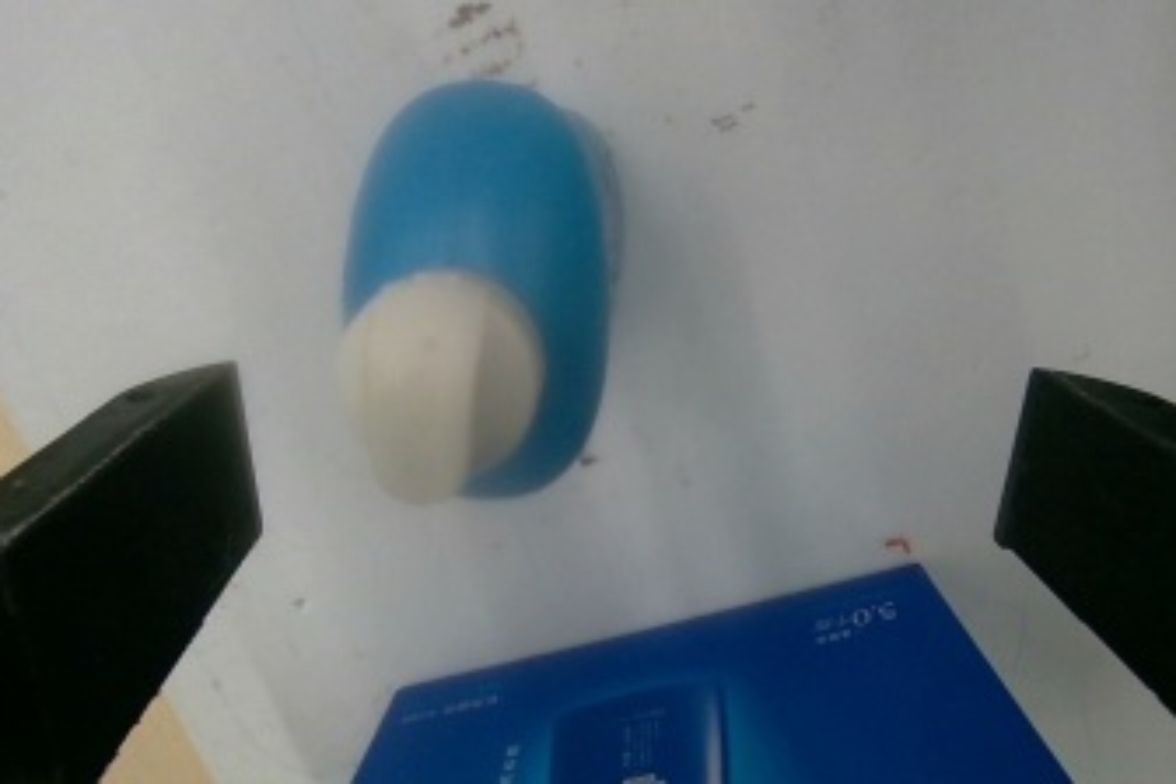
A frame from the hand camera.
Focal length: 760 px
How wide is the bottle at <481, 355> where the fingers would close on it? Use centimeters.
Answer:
It's about 5.0 cm across.
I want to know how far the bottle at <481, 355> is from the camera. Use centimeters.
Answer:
Somewhere near 11.4 cm.
